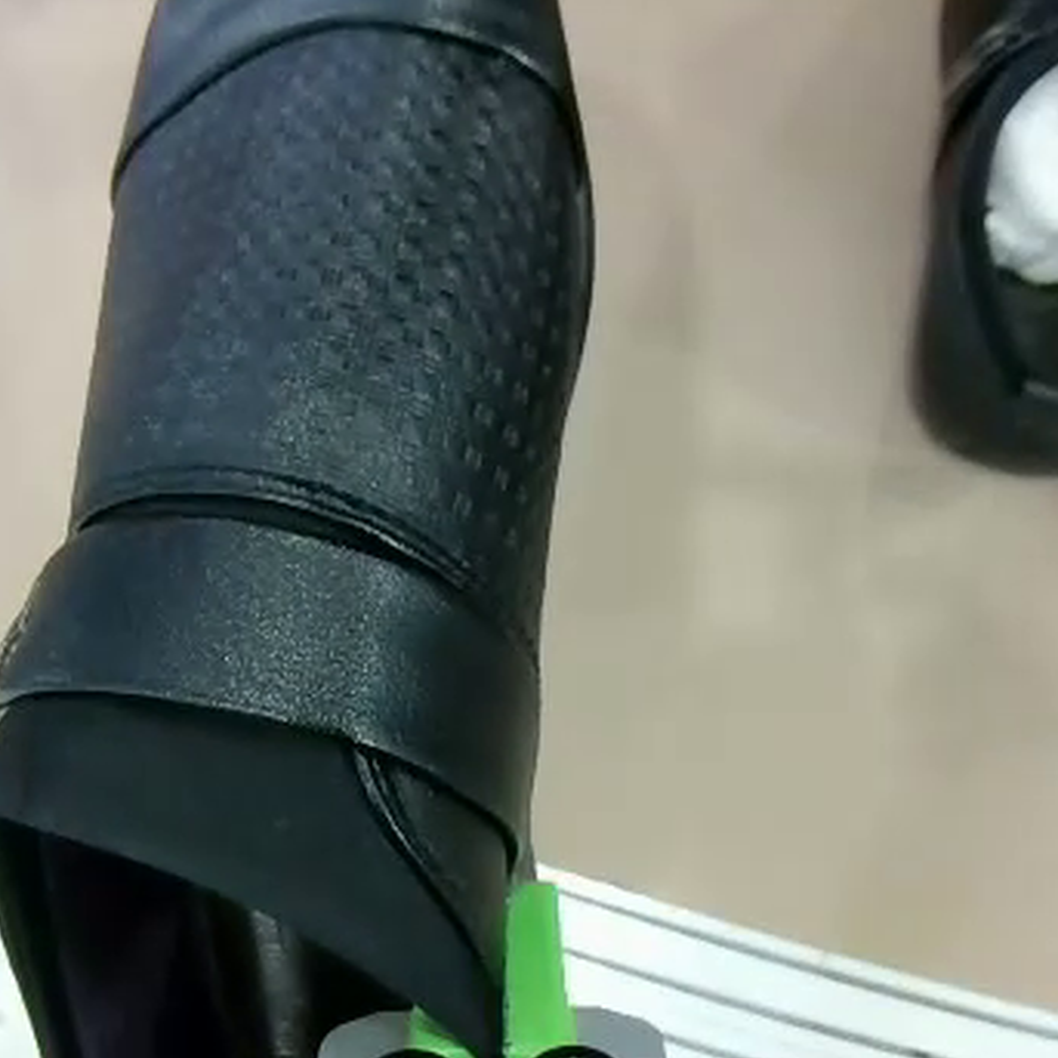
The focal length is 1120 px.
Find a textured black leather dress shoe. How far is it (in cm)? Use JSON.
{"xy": [248, 800], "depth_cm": 11.0}
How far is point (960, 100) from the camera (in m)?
0.28
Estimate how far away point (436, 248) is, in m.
0.13
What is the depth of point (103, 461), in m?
0.13
